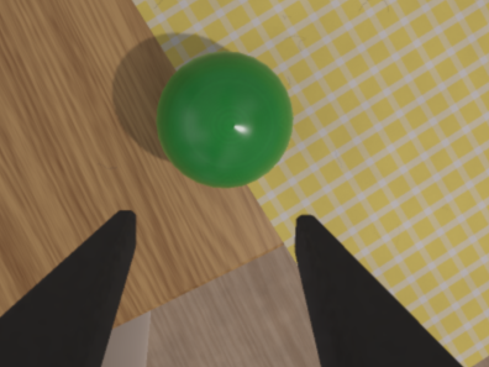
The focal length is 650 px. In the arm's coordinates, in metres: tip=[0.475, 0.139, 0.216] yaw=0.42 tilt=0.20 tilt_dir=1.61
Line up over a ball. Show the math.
Ball: pixel (225, 119)
Going straight down, the gripper lands at: (195, 156)
Offset right in the picture ≈ 0.010 m
Offset up in the picture ≈ 0.015 m
Picture right, in the arm's axes = (cos(yaw), sin(yaw)) = (cos(0.42), sin(0.42)) = (0.913, 0.408)
Picture up, in the arm's axes = (-sin(yaw), cos(yaw)) = (-0.408, 0.913)
Move = offset right × picture right + offset up × picture up = 0.010 × (0.913, 0.408) + 0.015 × (-0.408, 0.913) = (0.003, 0.018) m
Target = tip + move = (0.475, 0.139) + (0.003, 0.018) = (0.478, 0.157) m
Length of the move = √(0.003² + 0.018²) = 0.018 m
Lined up before the move (within 0.02 m)? 0.018 < 0.02, so yes
